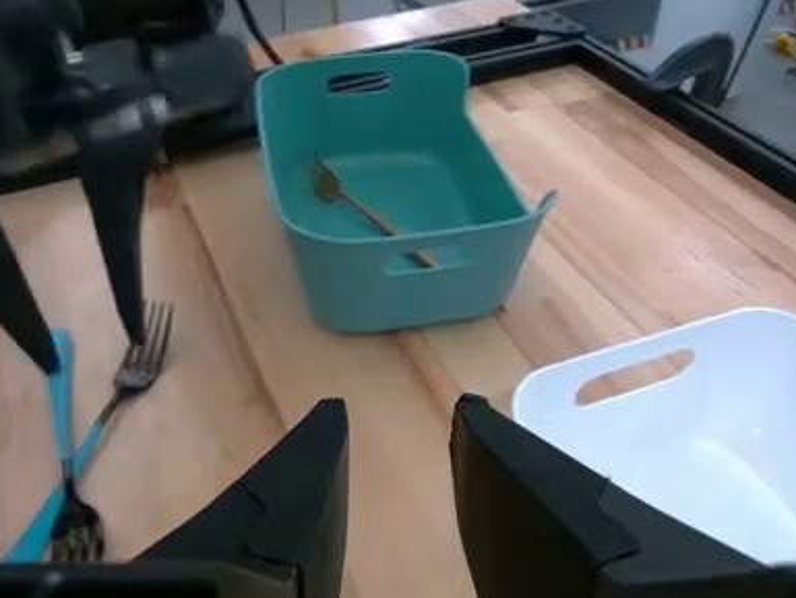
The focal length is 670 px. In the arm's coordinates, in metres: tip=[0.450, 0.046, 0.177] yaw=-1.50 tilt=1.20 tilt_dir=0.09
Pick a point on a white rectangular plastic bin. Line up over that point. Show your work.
White rectangular plastic bin: at (730, 445)
Spot straight below the gripper: below the image
Error right in the image: about 0.164 m
Error up in the image: about 0.122 m
Image right, in the arm's axes = (cos(yaw), sin(yaw)) = (cos(-1.50), sin(-1.50)) = (0.071, -0.997)
Image up, in the arm's axes = (-sin(yaw), cos(yaw)) = (0.997, 0.071)
Move = error right * image right + error up * image up = 0.164 * (0.071, -0.997) + 0.122 * (0.997, 0.071) = (0.133, -0.155) m
Goal = tip + move = (0.450, 0.046) + (0.133, -0.155) = (0.583, -0.109) m
Distance to move = sqrt(0.133^2 + (-0.155)^2) = 0.204 m
Lined up to begin with (within 0.02 m)? 0.204 >= 0.02, so no
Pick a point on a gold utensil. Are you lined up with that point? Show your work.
Gold utensil: at (327, 181)
Spot straight below the gripper: below the image
Error right in the image: about -0.030 m
Error up in the image: about 0.346 m
Image right, in the arm's axes = (cos(yaw), sin(yaw)) = (cos(-1.50), sin(-1.50)) = (0.071, -0.997)
Image up, in the arm's axes = (-sin(yaw), cos(yaw)) = (0.997, 0.071)
Move = error right * image right + error up * image up = -0.030 * (0.071, -0.997) + 0.346 * (0.997, 0.071) = (0.343, 0.054) m
Goal = tip + move = (0.450, 0.046) + (0.343, 0.054) = (0.793, 0.100) m
Distance to move = sqrt(0.343^2 + 0.054^2) = 0.347 m
Lined up (within 0.02 m)? 0.347 >= 0.02, so no
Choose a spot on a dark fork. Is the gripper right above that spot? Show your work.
Dark fork: at (79, 524)
Spot straight below the gripper: below the image
Error right in the image: about -0.136 m
Error up in the image: about 0.088 m
Image right, in the arm's axes = (cos(yaw), sin(yaw)) = (cos(-1.50), sin(-1.50)) = (0.071, -0.997)
Image up, in the arm's axes = (-sin(yaw), cos(yaw)) = (0.997, 0.071)
Move = error right * image right + error up * image up = -0.136 * (0.071, -0.997) + 0.088 * (0.997, 0.071) = (0.078, 0.142) m
Goal = tip + move = (0.450, 0.046) + (0.078, 0.142) = (0.528, 0.188) m
Distance to move = sqrt(0.078^2 + 0.142^2) = 0.162 m
Lined up (within 0.02 m)? 0.162 >= 0.02, so no
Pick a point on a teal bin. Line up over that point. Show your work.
Teal bin: at (362, 110)
Spot straight below the gripper: below the image
Error right in the image: about -0.003 m
Error up in the image: about 0.388 m
Image right, in the arm's axes = (cos(yaw), sin(yaw)) = (cos(-1.50), sin(-1.50)) = (0.071, -0.997)
Image up, in the arm's axes = (-sin(yaw), cos(yaw)) = (0.997, 0.071)
Move = error right * image right + error up * image up = -0.003 * (0.071, -0.997) + 0.388 * (0.997, 0.071) = (0.387, 0.031) m
Goal = tip + move = (0.450, 0.046) + (0.387, 0.031) = (0.837, 0.077) m
Distance to move = sqrt(0.387^2 + 0.031^2) = 0.388 m
Lined up to begin with (within 0.02 m)? 0.388 >= 0.02, so no
